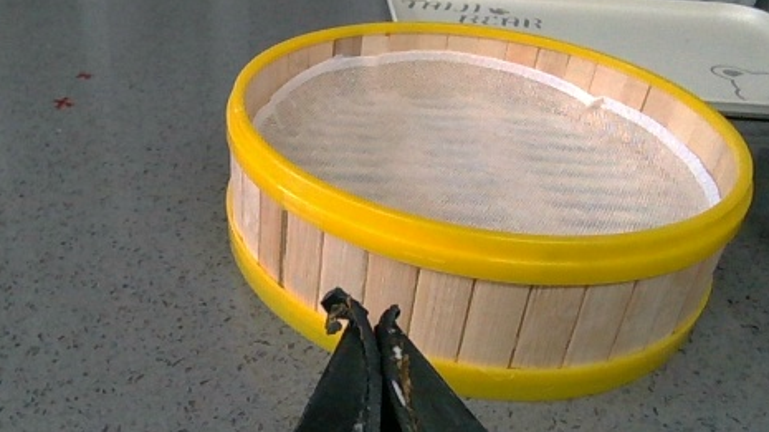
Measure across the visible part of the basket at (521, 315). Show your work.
True size ≈ 19.6 cm
Edge pixels: (226, 117), (710, 286)
Apparent size = √((710 − 226)² + (286 − 117)²) = 513 px
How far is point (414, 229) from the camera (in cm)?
20.8
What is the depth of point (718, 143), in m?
0.283
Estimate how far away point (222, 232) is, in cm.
31.1
